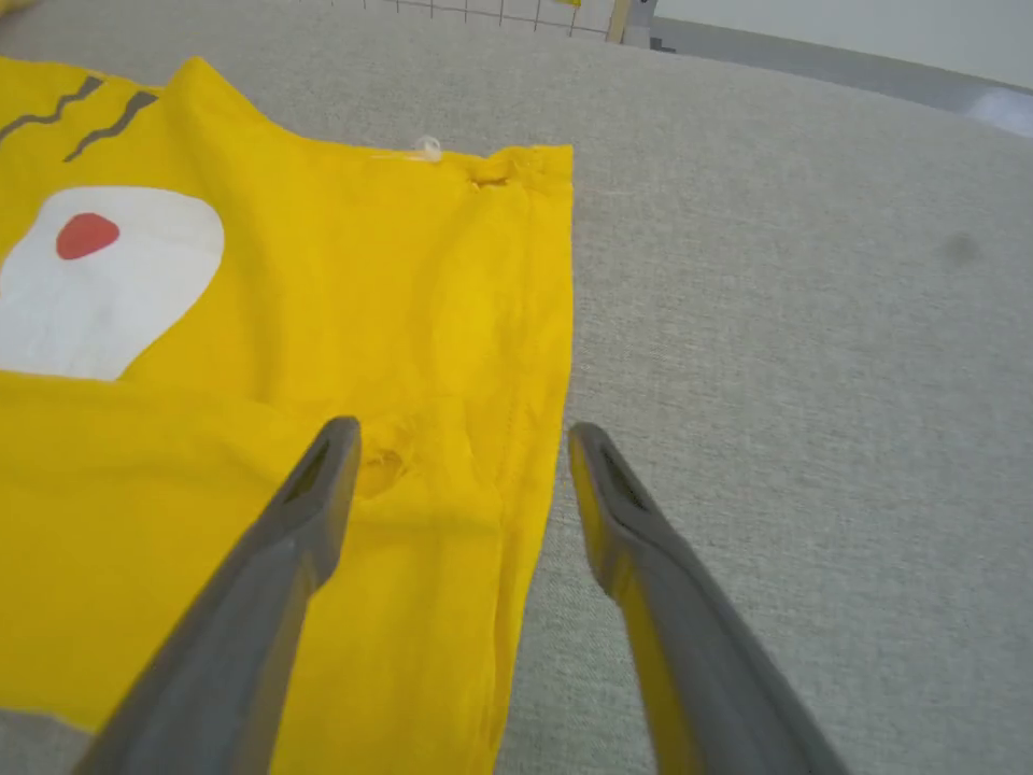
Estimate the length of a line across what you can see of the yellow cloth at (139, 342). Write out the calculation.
Actual size ≈ 21.6 cm
Edges: (57, 714), (201, 62)
Size in the image = √((201 − 57)² + (714 − 62)²) = 668 px
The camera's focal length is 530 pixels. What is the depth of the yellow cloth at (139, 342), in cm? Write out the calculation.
Distance = focal length × actual size ÷ size in the image = 530 × 21.6 ÷ 668 = 17.1 cm
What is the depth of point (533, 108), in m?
0.251
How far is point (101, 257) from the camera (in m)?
0.187
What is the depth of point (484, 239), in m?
0.196
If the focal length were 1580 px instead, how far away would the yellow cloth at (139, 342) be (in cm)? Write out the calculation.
Distance = focal length × actual size ÷ size in the image = 1580 × 21.6 ÷ 668 = 51.1 cm
